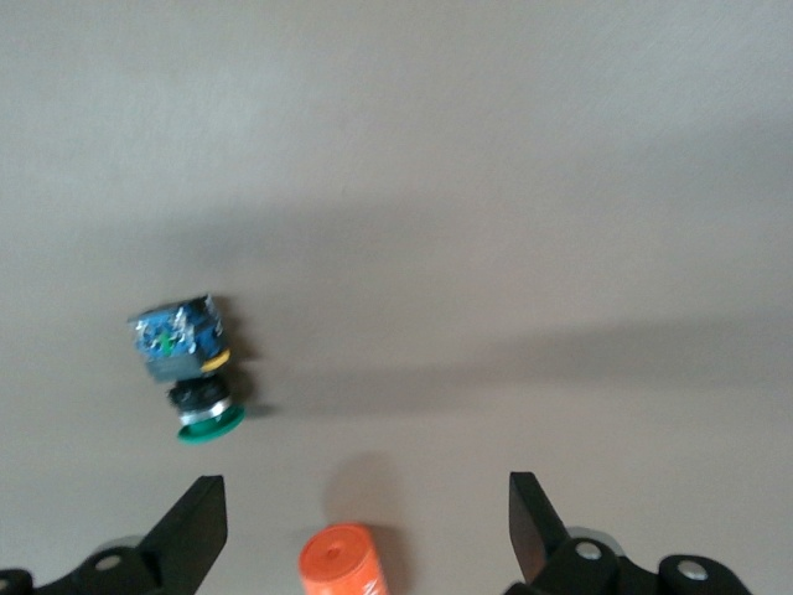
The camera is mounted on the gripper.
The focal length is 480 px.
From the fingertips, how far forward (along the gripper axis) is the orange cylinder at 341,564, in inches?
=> 4.4
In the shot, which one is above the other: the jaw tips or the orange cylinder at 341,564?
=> the jaw tips
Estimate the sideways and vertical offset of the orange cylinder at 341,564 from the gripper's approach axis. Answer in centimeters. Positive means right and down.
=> -2.5, 10.5
